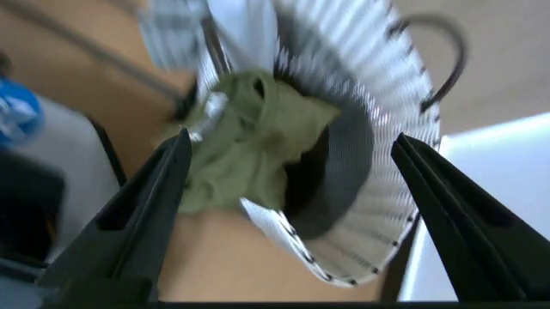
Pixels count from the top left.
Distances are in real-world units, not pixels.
Measured point to point, the spot at (235, 23) and the spot at (204, 262) are 56.6 cm apart.
In camera coordinates, the spot at (35, 53) has a depth of 65.4 cm.
Comparing how far the spot at (235, 23) and the spot at (204, 262) are from the camera, the farther is the spot at (204, 262).
Looking at the spot at (465, 128) and the spot at (288, 73), what sits nearer the lens is the spot at (288, 73).
